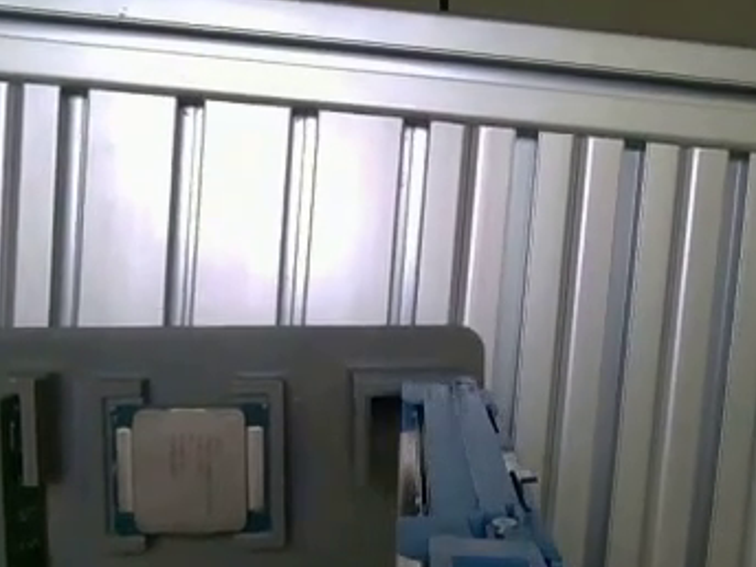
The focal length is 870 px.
Before the grasp: does the small chip at pixel (187, 449) fit within a 2 centimetres grip aperture?
No
Where along the depth axis is the small chip at pixel (187, 449), counting from the camera? Round it. Answer in a sentence.
From where the picture was taken, the small chip at pixel (187, 449) is about 28 centimetres away.
